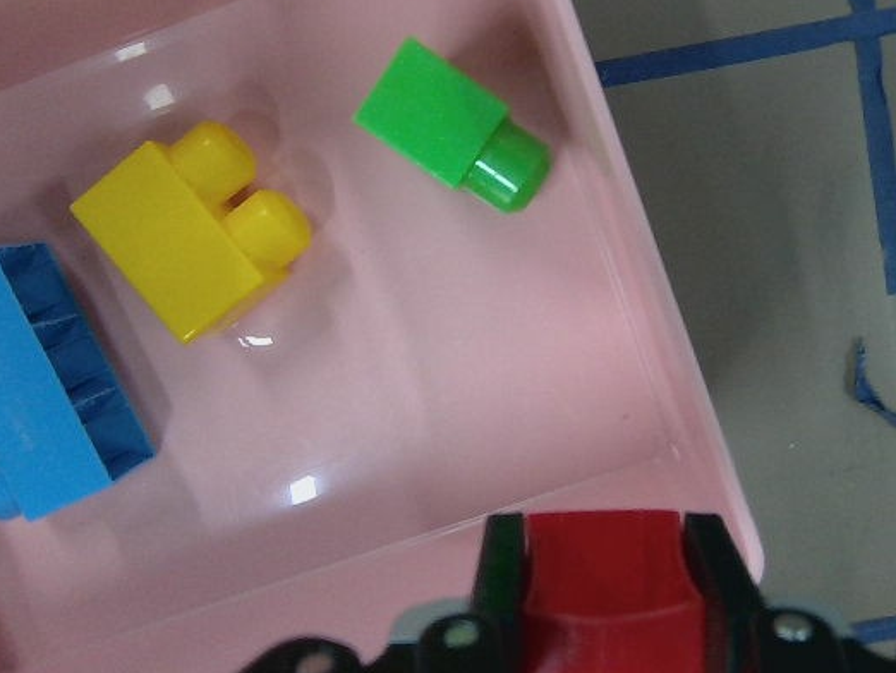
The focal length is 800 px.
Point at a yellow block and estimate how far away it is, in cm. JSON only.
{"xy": [199, 258], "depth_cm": 27.6}
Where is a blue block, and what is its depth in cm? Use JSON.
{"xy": [69, 436], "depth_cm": 28.3}
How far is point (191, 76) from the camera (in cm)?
30.4
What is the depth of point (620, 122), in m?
0.306
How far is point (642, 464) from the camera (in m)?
0.314
